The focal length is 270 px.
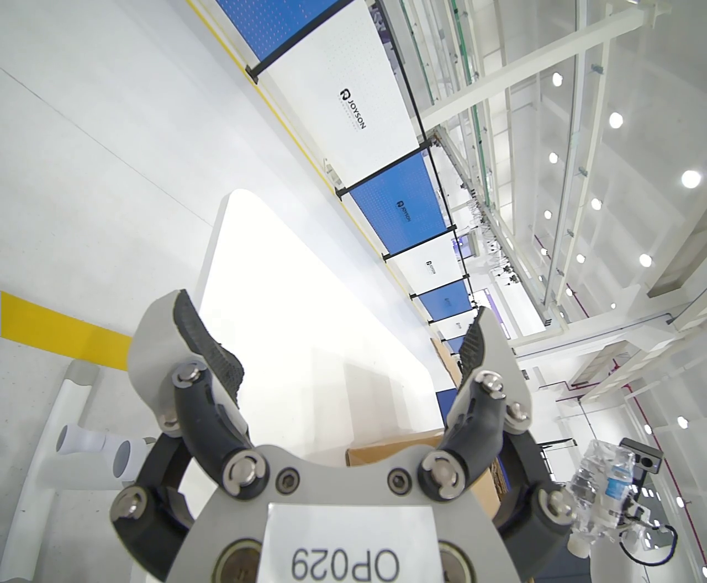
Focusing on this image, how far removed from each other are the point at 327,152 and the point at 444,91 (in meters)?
3.802

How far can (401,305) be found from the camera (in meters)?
4.118

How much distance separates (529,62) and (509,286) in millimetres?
4876

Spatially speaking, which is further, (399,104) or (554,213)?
(554,213)

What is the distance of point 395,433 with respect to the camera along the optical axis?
0.509 meters

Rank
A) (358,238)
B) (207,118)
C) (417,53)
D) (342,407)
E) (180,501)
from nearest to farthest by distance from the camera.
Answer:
1. (180,501)
2. (342,407)
3. (207,118)
4. (358,238)
5. (417,53)

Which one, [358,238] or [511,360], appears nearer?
[511,360]

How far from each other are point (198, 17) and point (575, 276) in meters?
8.014

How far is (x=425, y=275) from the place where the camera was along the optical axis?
4.479m

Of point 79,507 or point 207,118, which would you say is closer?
point 79,507

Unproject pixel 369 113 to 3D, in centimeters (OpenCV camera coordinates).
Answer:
(23.8, -171.0, 240.2)

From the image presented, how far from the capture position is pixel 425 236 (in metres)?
3.763

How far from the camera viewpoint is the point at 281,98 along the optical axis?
2262mm

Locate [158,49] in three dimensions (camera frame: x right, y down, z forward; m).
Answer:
(-0.927, -1.239, 1.204)

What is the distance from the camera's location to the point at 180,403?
2.79 inches

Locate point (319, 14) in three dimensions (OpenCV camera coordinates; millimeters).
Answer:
(-174, -2049, 1776)

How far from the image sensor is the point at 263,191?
1.675m

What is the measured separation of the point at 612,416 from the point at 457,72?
29.646 feet

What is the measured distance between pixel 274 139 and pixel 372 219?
1706mm

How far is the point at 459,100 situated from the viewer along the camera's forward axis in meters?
2.646

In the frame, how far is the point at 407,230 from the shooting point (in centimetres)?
366.5

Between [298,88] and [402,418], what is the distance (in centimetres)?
267.9

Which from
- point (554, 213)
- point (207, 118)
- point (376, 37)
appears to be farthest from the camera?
point (554, 213)
